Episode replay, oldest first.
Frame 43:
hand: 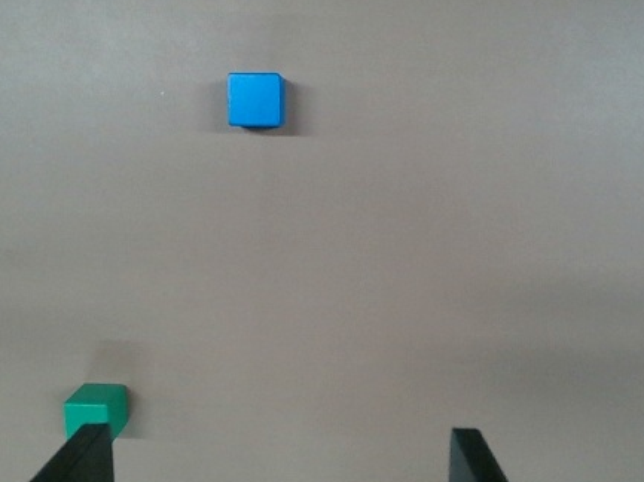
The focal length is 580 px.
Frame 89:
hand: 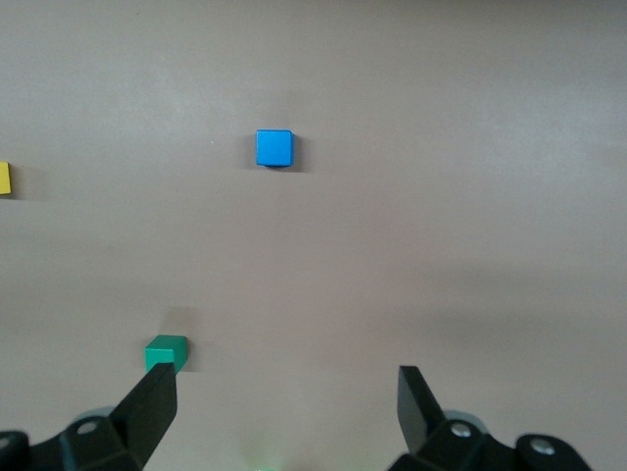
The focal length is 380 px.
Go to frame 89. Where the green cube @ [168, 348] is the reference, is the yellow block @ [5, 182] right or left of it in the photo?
left
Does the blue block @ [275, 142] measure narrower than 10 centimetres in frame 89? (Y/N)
Y
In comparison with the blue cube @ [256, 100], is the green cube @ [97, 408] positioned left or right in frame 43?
left
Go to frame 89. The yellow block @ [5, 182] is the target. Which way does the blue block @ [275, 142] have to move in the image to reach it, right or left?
left
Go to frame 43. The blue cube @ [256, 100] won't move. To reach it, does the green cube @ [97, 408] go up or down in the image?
up
